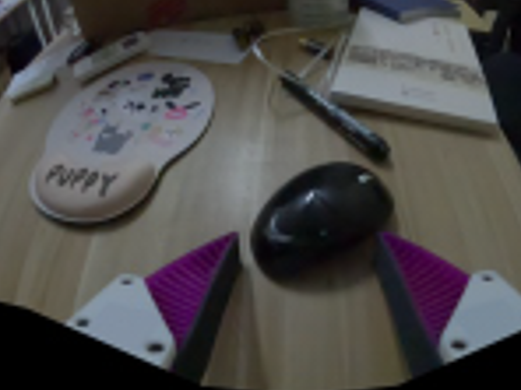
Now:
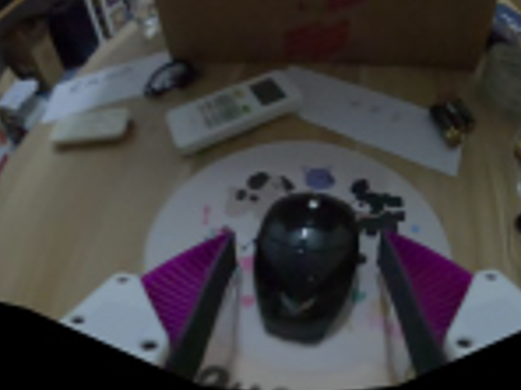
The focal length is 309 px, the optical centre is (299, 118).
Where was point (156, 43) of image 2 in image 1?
[78, 37]
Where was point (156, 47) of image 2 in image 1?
[78, 38]
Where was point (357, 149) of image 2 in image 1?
[175, 61]
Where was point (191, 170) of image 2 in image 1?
[82, 89]
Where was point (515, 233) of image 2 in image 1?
[280, 90]
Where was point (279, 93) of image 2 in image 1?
[136, 41]
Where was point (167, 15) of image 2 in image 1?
[78, 10]
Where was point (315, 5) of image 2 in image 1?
out of view
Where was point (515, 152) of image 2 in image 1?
[299, 45]
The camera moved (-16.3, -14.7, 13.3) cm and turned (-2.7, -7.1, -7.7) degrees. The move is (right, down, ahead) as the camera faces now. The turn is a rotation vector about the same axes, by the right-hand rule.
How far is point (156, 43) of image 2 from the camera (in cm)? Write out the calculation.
Match in image 1: (78, 37)
Lens distortion: too large to triangulate
Depth by eye ≈ 45.3 cm
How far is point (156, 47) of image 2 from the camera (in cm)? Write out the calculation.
Match in image 1: (78, 38)
Lens distortion: too large to triangulate
Depth by eye ≈ 44.4 cm
